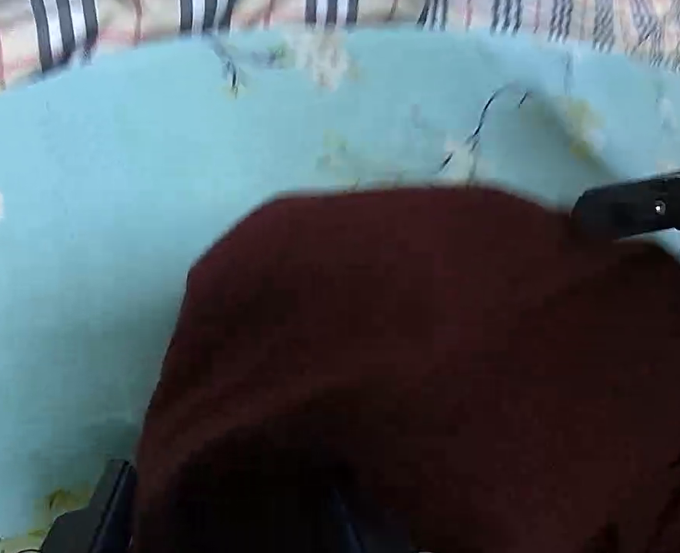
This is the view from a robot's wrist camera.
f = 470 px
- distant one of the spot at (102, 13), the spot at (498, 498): spot at (102, 13)
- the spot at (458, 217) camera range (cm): 16.9
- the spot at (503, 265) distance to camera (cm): 15.9
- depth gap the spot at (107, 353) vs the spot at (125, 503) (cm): 5.6
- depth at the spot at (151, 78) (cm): 20.1
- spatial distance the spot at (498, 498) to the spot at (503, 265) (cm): 7.7
